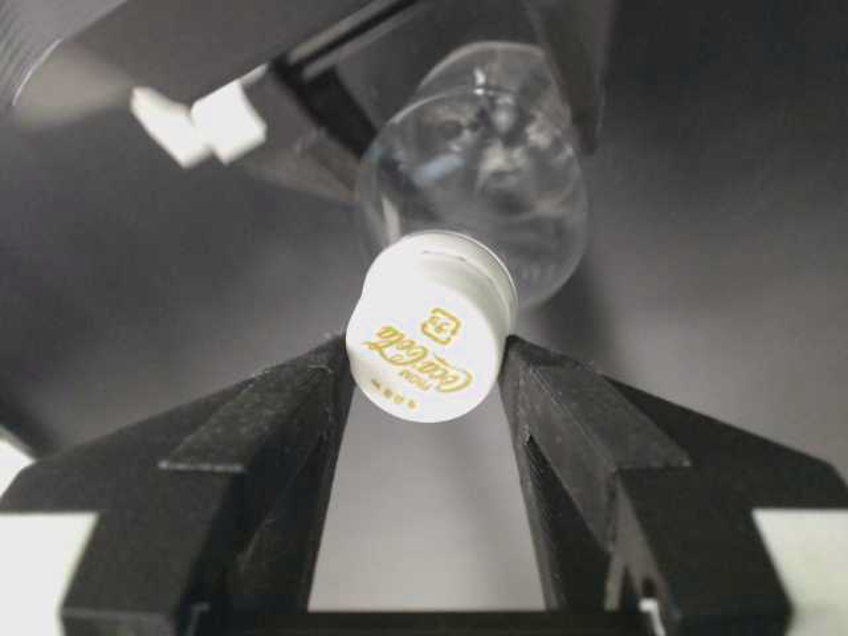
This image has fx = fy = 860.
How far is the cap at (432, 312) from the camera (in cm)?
16.0
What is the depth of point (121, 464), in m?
0.090
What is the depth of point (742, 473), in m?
0.086
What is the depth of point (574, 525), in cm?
12.2
